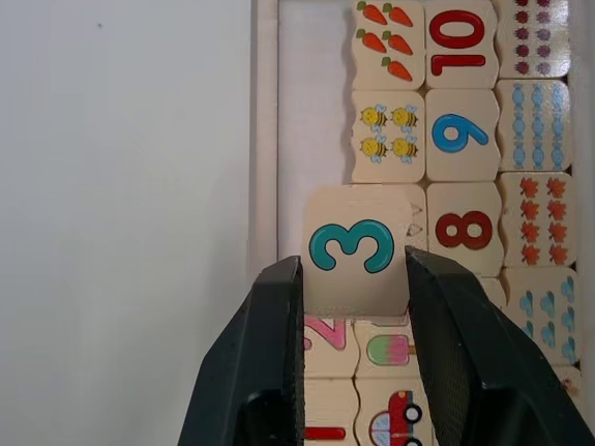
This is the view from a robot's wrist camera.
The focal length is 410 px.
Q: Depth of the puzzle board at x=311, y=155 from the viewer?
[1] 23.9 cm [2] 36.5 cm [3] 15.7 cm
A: 3
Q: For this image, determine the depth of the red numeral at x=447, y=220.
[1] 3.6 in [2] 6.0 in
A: 2
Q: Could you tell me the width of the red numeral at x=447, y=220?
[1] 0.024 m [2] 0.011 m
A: 2
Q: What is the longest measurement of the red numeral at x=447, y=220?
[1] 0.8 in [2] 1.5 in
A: 1
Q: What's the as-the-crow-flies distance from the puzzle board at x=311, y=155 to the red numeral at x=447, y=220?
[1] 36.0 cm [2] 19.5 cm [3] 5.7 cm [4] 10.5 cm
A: 3
